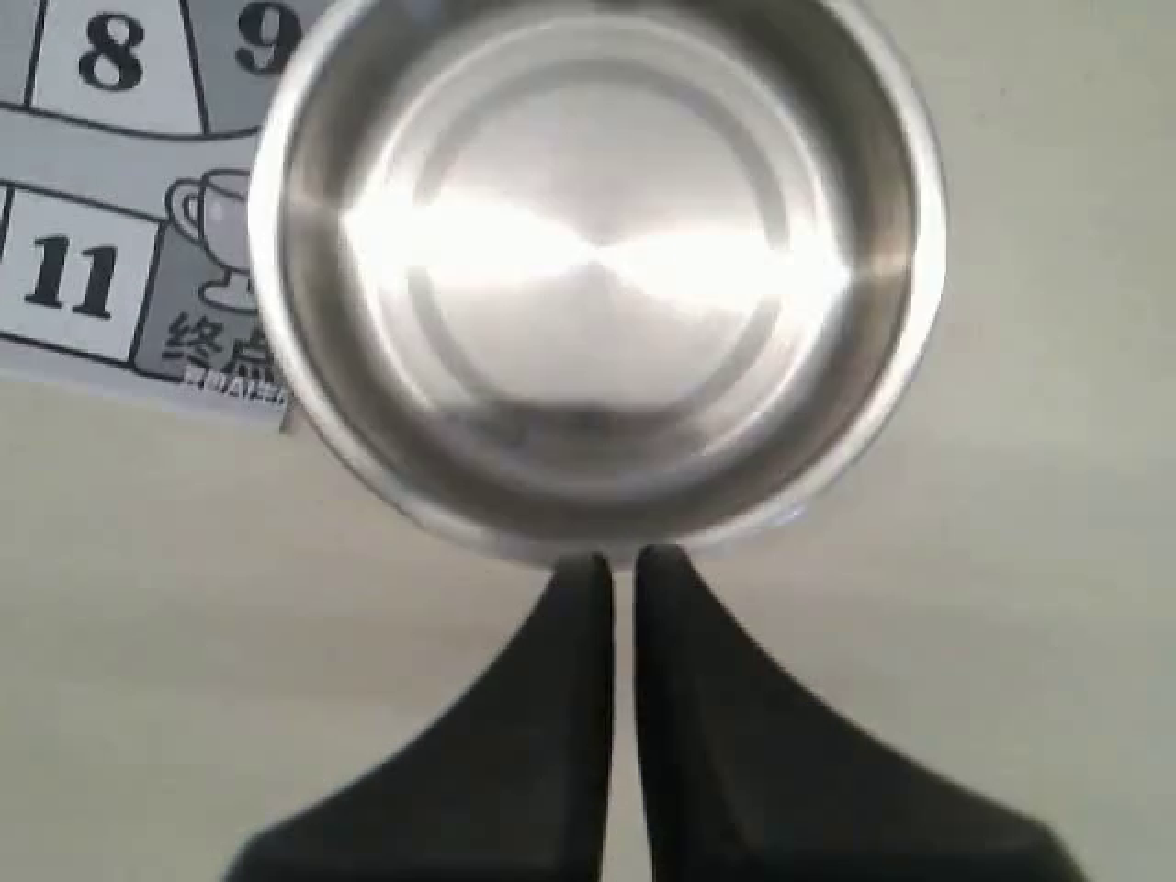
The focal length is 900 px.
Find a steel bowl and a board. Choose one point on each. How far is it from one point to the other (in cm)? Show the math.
Steel bowl: at (598, 261), depth: about 27.6 cm
Board: at (133, 100), depth: about 27.2 cm
Difference across the image: about 14.6 cm
Depth difference = 27.6 - 27.2 = 0.4 cm
Straight-line distance = sqrt(difference across the image^2 + depth difference^2) = sqrt(14.6^2 + 0.4^2) = 14.6 cm
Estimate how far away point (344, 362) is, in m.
0.252
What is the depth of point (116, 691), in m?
0.282
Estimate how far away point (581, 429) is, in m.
0.279
